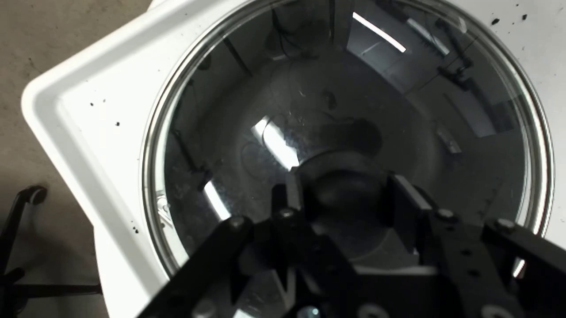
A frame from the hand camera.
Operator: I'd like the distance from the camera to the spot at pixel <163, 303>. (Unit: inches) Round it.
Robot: 3 in.
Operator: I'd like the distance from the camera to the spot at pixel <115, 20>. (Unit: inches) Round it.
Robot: 42 in.
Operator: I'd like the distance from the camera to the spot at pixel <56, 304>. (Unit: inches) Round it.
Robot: 52 in.
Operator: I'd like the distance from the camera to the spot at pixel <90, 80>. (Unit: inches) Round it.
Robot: 13 in.
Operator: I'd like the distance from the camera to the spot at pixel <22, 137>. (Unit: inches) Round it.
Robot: 47 in.
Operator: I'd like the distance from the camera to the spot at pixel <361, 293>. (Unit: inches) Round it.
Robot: 3 in.
